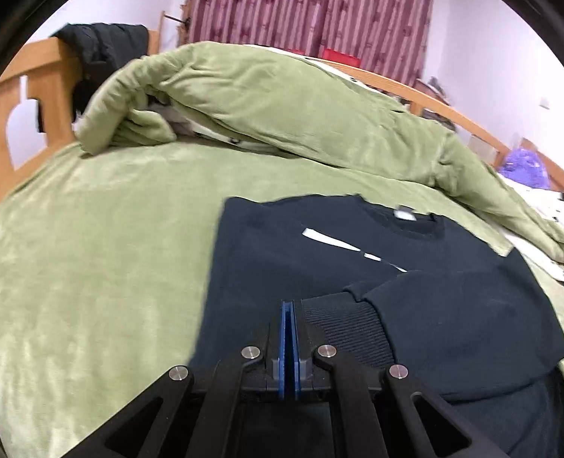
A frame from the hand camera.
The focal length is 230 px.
Taking depth into account, the spot at <206, 309> and the spot at <212, 290> are 1.8 cm apart.
The Euclidean distance from the spot at <242, 179> to the spot at <218, 137> measures 16.9 cm.
From the viewpoint of this photo, the spot at <218, 137> is 45.7 cm away.
In camera coordinates, the spot at <251, 285> has a depth of 17.9 cm.
The camera sees the spot at <212, 290> at a depth of 17.3 cm.
